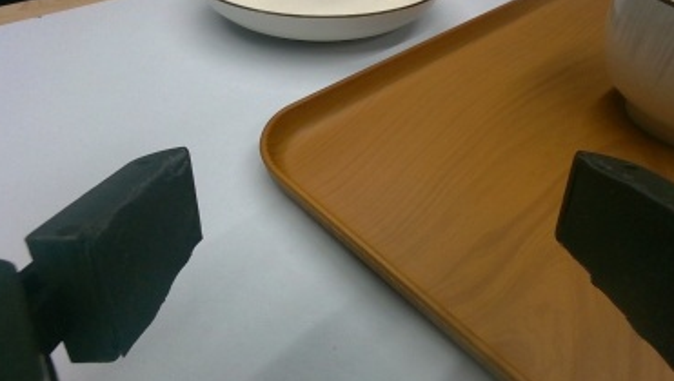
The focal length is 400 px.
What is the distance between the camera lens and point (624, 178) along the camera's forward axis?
0.237ft

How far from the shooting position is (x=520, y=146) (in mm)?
184

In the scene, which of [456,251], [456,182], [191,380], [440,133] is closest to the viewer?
[191,380]

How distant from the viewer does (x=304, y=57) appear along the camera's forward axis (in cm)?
24.9

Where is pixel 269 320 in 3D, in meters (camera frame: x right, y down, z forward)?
(-0.021, 0.041, 0.126)

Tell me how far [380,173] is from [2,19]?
12.70 inches

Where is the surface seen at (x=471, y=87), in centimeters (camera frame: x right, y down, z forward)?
(7.6, -5.8, 22.0)

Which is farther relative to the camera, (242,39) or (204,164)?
(242,39)

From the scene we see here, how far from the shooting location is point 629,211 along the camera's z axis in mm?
71

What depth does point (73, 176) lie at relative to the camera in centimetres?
17.0

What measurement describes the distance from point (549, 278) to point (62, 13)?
35.7cm

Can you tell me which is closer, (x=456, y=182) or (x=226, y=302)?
(x=226, y=302)

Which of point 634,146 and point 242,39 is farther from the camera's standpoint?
point 242,39

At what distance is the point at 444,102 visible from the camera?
210 millimetres

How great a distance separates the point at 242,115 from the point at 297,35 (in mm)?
67

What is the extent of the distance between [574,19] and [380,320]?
29.1cm

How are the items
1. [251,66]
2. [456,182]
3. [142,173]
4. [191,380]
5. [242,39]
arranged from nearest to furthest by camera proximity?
1. [142,173]
2. [191,380]
3. [456,182]
4. [251,66]
5. [242,39]

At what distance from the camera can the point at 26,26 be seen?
277mm

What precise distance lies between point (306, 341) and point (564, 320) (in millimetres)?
82

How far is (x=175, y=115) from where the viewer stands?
7.99 inches

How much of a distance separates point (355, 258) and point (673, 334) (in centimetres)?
9.4

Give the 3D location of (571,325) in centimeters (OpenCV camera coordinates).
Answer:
(7.5, 4.3, 12.3)

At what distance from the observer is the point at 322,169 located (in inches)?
6.77
